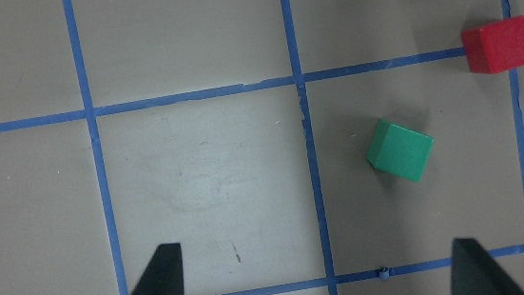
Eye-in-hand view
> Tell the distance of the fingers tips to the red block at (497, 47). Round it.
14 inches
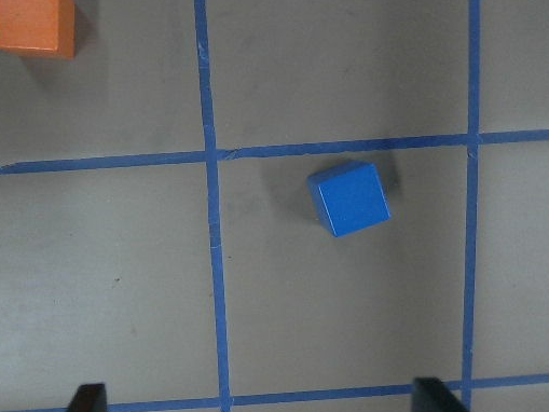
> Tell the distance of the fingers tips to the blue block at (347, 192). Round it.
11 inches
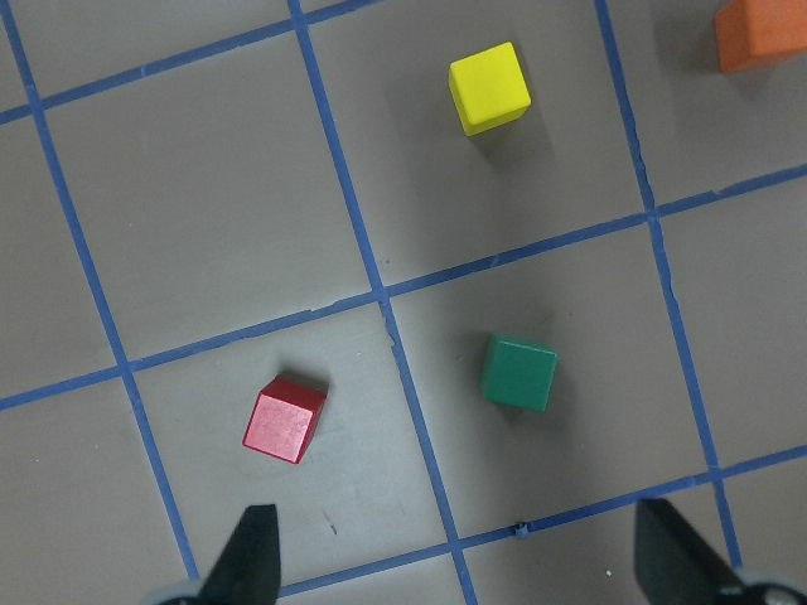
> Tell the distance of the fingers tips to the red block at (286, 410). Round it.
13 inches
